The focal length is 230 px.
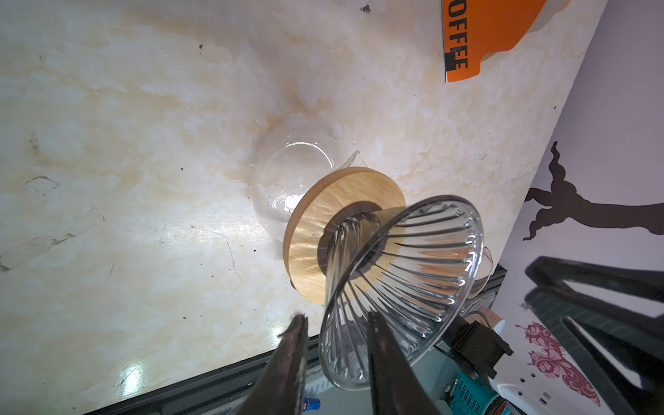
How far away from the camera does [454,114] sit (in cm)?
35.5

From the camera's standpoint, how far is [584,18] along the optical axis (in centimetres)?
45.1

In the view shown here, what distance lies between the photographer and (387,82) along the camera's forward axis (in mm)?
278

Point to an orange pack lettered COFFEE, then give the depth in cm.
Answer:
(477, 32), 26.3 cm

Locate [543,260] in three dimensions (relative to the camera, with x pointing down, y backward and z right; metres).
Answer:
(0.035, -0.135, 0.122)

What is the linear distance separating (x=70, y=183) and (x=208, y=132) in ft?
0.333

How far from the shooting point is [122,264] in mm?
206

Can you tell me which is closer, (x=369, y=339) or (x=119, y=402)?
(x=369, y=339)

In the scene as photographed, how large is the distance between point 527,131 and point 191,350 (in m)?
0.678

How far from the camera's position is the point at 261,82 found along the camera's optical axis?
0.212m

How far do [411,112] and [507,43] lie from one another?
114mm

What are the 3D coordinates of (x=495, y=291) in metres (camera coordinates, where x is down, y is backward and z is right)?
(0.266, -0.698, 0.481)

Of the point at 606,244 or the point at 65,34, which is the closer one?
the point at 65,34

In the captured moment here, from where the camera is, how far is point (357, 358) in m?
0.132

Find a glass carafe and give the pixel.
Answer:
[287, 180]

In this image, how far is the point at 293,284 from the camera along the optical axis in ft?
0.495

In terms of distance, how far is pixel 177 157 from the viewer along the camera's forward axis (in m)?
0.200

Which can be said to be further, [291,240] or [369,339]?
[291,240]

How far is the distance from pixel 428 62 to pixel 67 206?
38.5 centimetres
